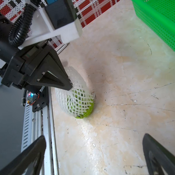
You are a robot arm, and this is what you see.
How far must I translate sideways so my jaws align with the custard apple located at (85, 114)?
Left: 0.020 m
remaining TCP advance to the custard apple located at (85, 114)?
0.139 m
